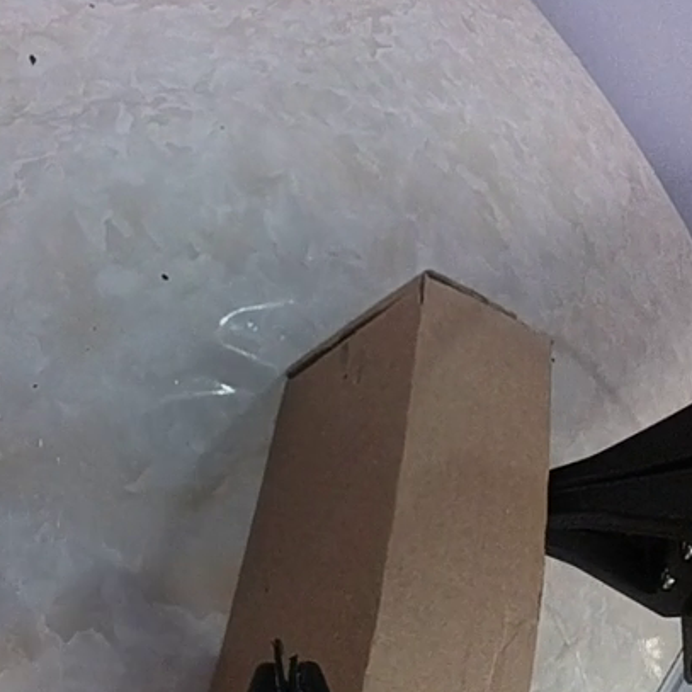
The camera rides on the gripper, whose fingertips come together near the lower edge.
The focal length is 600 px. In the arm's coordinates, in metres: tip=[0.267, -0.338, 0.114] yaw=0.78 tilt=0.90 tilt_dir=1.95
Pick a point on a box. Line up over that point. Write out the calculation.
Box: at (391, 568)
Going straight down, the gripper lands at: (144, 640)
Offset right in the image ≈ 0.038 m
Offset up in the image ≈ 0.021 m
Image right, in the arm's axes = (cos(yaw), sin(yaw)) = (cos(0.78), sin(0.78)) = (0.711, 0.703)
Image up, in the arm's axes = (-sin(yaw), cos(yaw)) = (-0.703, 0.711)
Move = offset right × image right + offset up × image up = 0.038 × (0.711, 0.703) + 0.021 × (-0.703, 0.711) = (0.012, 0.042) m
New position = tip + move = (0.267, -0.338) + (0.012, 0.042) = (0.279, -0.296) m
Distance to move = √(0.012² + 0.042²) = 0.044 m
Lined up to begin with (within 0.02 m)? 0.044 ≥ 0.02, so no
